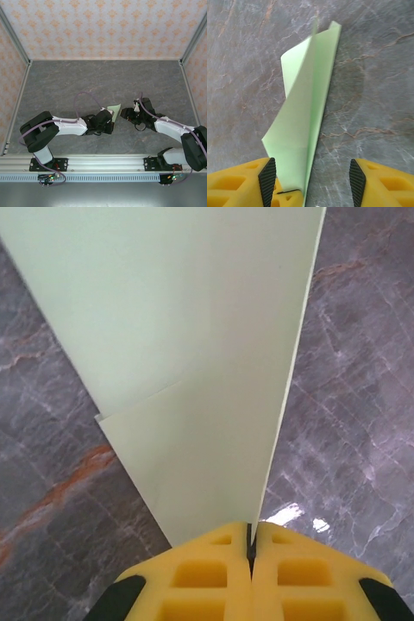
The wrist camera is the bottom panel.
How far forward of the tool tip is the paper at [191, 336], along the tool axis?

~33 mm

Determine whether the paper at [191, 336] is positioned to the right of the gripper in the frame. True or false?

False

